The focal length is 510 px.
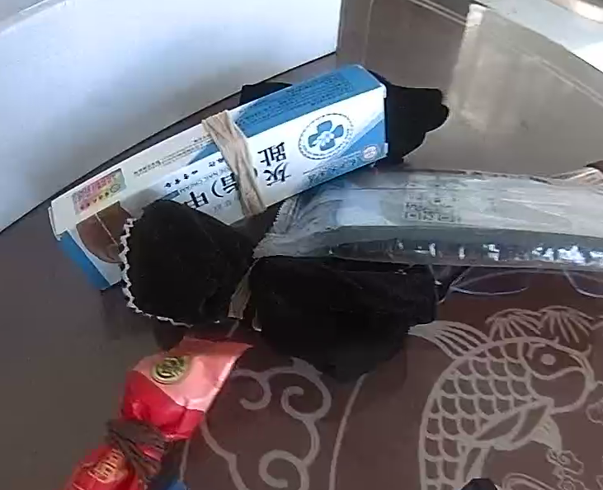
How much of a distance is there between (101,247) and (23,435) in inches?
3.09

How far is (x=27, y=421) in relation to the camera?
0.166 m

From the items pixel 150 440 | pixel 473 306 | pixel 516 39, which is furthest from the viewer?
pixel 516 39

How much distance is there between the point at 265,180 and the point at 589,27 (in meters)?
2.396

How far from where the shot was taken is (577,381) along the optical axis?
18.3 centimetres

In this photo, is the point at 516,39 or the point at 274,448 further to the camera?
the point at 516,39

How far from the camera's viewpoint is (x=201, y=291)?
0.537ft

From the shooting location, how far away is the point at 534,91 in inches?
13.39

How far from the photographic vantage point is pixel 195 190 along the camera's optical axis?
7.42 inches

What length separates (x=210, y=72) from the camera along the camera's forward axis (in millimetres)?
295

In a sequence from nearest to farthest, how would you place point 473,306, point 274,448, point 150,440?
1. point 150,440
2. point 274,448
3. point 473,306

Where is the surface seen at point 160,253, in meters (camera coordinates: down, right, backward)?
(0.002, -0.045, -0.159)

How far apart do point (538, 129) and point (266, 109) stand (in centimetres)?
20.2

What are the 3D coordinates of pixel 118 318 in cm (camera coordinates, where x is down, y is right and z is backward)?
(2.8, -7.5, -19.8)

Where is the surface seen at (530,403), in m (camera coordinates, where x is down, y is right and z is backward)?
(0.059, 0.090, -0.177)

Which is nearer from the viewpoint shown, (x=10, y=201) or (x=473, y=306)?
(x=473, y=306)

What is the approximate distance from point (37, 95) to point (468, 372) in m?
0.232

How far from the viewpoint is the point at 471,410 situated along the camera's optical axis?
0.572ft

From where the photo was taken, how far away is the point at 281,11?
1.007 ft

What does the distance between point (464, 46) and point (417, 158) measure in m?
0.176

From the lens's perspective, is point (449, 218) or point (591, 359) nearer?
point (449, 218)

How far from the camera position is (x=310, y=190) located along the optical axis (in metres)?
0.209

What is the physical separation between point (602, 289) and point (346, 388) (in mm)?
140
